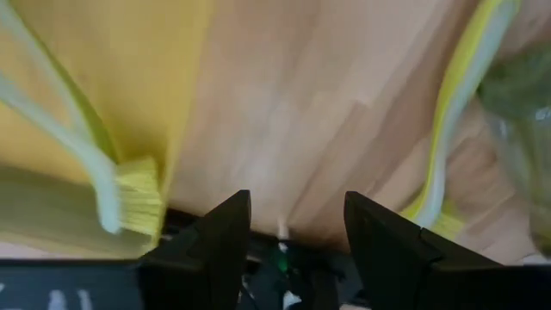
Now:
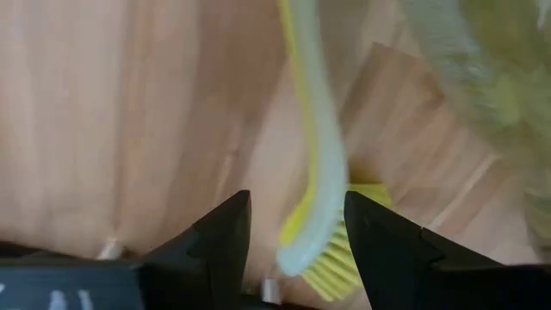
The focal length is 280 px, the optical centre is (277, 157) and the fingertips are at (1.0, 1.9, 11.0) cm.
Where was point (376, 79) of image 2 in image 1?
[463, 152]
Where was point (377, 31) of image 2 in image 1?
[470, 132]
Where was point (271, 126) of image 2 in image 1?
[403, 166]
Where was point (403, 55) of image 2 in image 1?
[481, 143]
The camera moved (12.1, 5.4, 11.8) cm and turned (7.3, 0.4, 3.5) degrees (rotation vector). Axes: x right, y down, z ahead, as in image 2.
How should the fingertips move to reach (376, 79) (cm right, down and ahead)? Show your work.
Match in image 1: (463, 152)
Lens distortion: small
With the camera's turn undone = (463, 152) rotated by (-7.3, -0.4, -3.5) degrees = (461, 176)
Disparity in y = 176 - 79 = 97 px
Pixels from centre = 176 - 157 = 19 px
Depth = (focal length * move down - pixels from centre * move ahead) / disparity = (280 * 5.4 - 19 * 11.8) / 97 = (1512 - 224.2) / 97 = 1287.8 / 97 = 13.3 cm
Right of the camera = (x - centre x) * depth / focal length = (376 - 277) * 13.3 / 280 = 4.7 cm
Down from the camera = (y - centre y) * depth / focal length = (79 - 157) * 13.3 / 280 = -3.7 cm
Offset = (right, down, depth) - fingertips = (4.7, -3.7, 13.3) - (1.0, 1.9, 11.0) = (3.7, -5.6, 2.3) cm
Between the fingers? no
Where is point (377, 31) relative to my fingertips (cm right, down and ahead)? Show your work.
Match in image 1: (470, 132)
Lens distortion: small
With the camera's turn undone = (470, 132) rotated by (-7.3, -0.4, -3.5) degrees = (465, 156)
Disparity in y = 156 - 31 = 125 px
Pixels from centre = 156 - 157 = -1 px
Depth = (focal length * move down - pixels from centre * move ahead) / disparity = (280 * 5.4 - (-1) * 11.8) / 125 = (1512 - (-11.8)) / 125 = 1523.8 / 125 = 12.2 cm
Right of the camera = (x - centre x) * depth / focal length = (377 - 277) * 12.2 / 280 = 4.4 cm
Down from the camera = (y - centre y) * depth / focal length = (31 - 157) * 12.2 / 280 = -5.5 cm
Offset = (right, down, depth) - fingertips = (4.4, -5.5, 12.2) - (1.0, 1.9, 11.0) = (3.4, -7.4, 1.2) cm
Between the fingers? no
